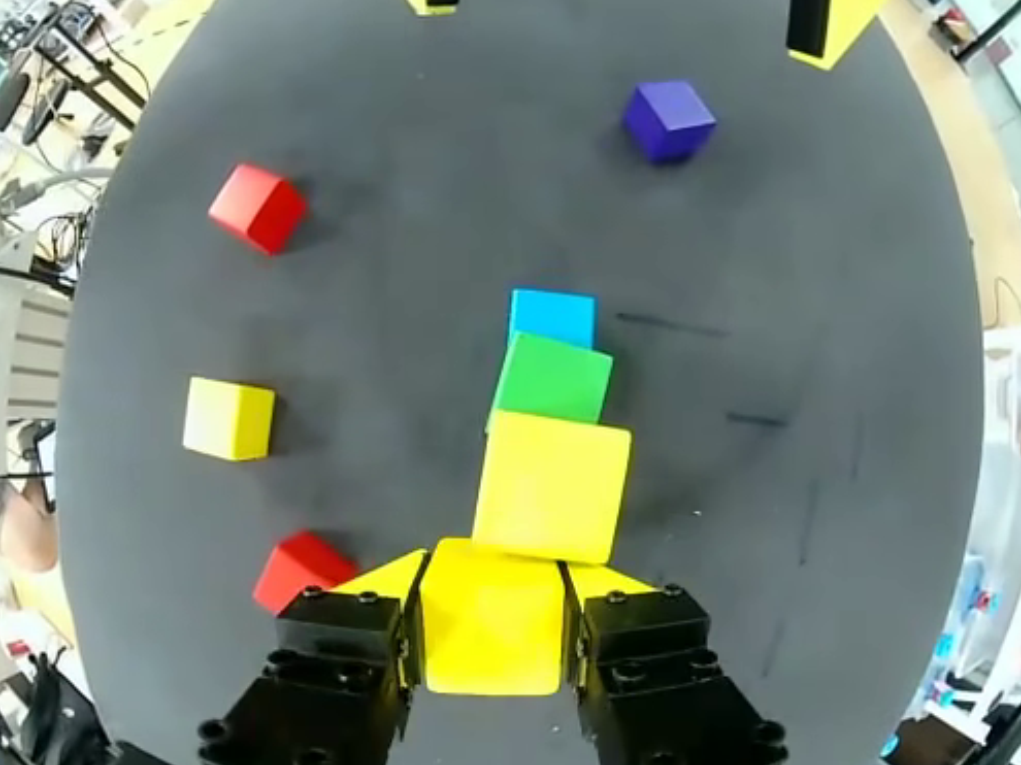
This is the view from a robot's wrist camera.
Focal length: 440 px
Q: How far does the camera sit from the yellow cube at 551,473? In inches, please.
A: ~3.5 in
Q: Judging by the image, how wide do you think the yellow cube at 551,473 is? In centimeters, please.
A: ~2.9 cm
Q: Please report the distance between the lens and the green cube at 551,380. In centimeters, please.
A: ~11.8 cm
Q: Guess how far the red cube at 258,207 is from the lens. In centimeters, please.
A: ~15.1 cm
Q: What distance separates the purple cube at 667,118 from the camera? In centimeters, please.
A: ~15.6 cm
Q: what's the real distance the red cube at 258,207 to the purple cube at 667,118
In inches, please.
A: ~7.2 in
